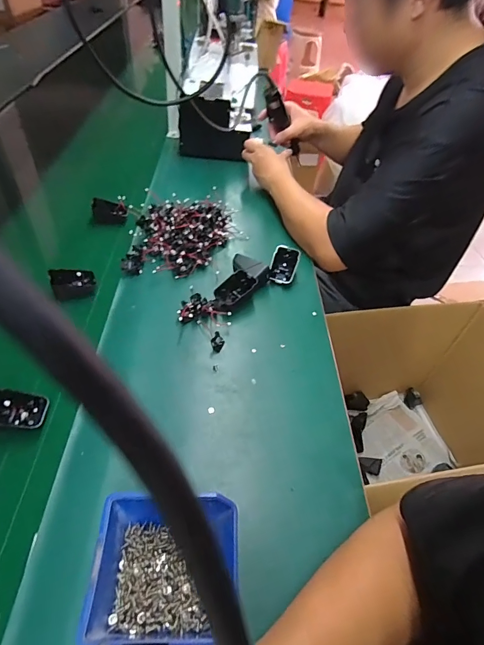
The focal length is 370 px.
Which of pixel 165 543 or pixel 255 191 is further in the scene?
pixel 255 191

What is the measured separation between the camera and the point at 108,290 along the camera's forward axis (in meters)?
0.62

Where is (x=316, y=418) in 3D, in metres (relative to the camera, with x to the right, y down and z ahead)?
(0.097, 0.124, 0.480)

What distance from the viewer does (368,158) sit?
32.21 inches

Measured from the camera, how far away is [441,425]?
3.366ft

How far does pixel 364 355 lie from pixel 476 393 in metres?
0.30

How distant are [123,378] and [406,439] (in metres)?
0.86

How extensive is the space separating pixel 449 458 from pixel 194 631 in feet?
3.05

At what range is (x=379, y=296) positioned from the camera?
2.966 feet

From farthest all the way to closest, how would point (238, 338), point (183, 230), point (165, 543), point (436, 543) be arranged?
1. point (183, 230)
2. point (238, 338)
3. point (165, 543)
4. point (436, 543)

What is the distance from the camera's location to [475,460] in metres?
0.92

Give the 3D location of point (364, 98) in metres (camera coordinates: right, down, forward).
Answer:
(0.564, -1.029, 1.706)

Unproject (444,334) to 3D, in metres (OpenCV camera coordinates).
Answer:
(0.533, 0.030, 0.977)

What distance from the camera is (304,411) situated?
0.49 meters

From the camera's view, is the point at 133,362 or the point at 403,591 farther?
the point at 133,362

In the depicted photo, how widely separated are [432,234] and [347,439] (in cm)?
54.6

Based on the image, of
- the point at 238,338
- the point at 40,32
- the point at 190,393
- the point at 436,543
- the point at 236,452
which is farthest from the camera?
the point at 40,32

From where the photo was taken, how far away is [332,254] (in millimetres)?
683

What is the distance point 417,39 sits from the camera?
610 millimetres

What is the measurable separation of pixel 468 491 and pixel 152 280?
53.1 centimetres

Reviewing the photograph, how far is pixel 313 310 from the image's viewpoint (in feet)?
2.05

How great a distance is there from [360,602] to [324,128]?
96.1 cm

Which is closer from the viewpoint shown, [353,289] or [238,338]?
[238,338]
